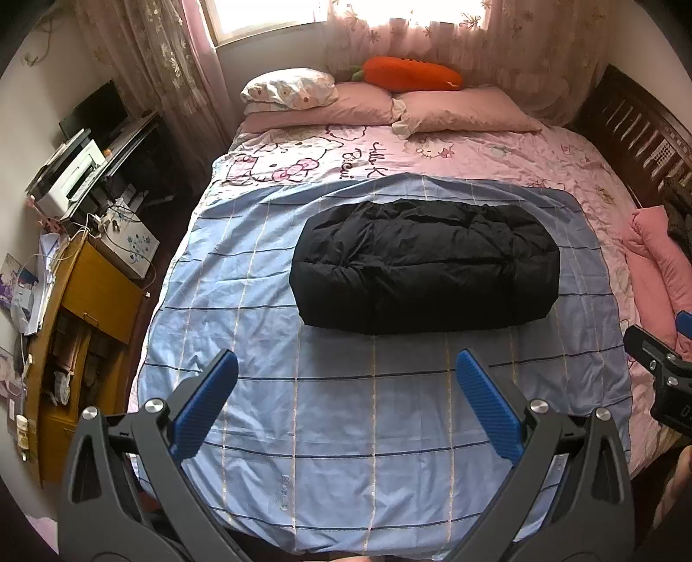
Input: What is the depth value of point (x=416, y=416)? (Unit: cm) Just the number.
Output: 45.1
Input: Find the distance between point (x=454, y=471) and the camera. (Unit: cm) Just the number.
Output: 37.8
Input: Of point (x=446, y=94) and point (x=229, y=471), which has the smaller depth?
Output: point (x=229, y=471)
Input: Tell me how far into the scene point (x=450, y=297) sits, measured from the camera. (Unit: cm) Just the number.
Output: 45.0
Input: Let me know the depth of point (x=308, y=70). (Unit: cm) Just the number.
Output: 90.8
